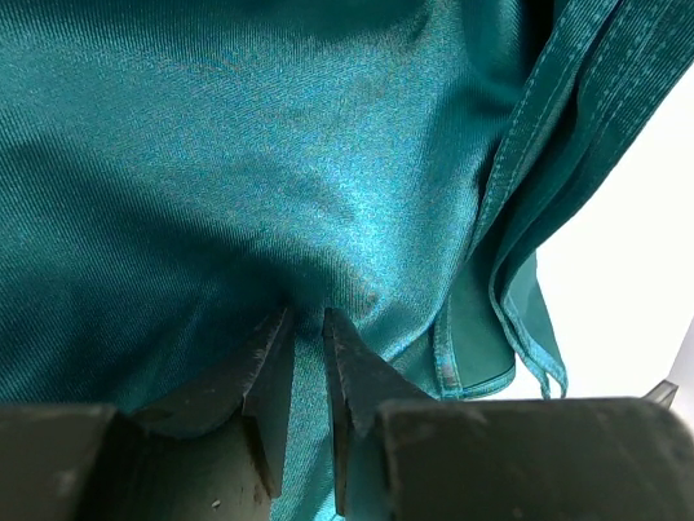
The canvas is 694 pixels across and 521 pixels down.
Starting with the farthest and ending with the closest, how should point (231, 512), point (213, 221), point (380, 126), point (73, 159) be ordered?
1. point (380, 126)
2. point (213, 221)
3. point (73, 159)
4. point (231, 512)

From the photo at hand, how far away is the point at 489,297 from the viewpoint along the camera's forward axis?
0.188 meters

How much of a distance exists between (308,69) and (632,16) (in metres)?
0.072

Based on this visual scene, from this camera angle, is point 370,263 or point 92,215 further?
point 370,263

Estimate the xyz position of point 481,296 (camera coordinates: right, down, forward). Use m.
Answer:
(0.049, 0.013, 0.188)

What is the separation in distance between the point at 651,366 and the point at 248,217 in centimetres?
56.0

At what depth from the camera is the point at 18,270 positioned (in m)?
0.097

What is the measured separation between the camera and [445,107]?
5.84 inches

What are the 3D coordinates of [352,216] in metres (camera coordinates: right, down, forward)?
(0.001, -0.012, 0.143)

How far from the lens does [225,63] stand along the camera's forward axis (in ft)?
0.358

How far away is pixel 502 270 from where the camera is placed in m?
0.182

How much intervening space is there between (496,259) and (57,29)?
0.470 ft

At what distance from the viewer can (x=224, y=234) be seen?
0.399ft

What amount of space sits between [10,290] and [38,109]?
0.036 metres

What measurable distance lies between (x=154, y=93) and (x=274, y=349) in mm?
59

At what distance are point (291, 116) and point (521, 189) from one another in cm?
8.3

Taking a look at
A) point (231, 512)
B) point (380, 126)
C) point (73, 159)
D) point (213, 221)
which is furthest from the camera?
point (380, 126)

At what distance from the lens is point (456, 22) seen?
5.45 inches

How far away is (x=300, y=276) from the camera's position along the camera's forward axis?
139 millimetres

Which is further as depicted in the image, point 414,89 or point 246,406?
point 414,89

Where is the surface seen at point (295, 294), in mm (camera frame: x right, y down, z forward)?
(-15, 9, 141)

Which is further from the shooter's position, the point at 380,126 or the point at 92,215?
the point at 380,126

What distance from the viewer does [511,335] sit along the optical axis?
0.207m
